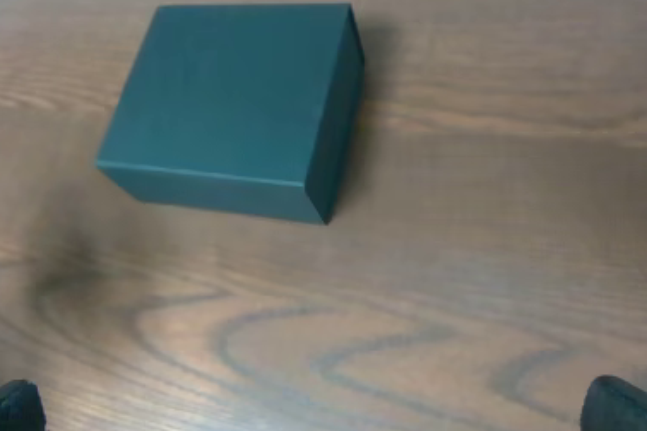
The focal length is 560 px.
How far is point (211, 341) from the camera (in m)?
0.48
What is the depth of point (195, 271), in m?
0.52
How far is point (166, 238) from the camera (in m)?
0.54
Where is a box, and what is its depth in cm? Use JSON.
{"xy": [228, 134], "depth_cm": 46.7}
